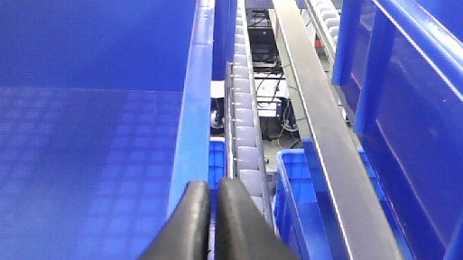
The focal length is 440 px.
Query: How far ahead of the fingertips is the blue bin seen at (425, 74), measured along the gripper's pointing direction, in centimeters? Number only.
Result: 20.1
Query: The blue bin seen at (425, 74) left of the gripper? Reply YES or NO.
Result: NO
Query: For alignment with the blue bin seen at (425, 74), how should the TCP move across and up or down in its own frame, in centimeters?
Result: right: 15.3 and down: 3.1
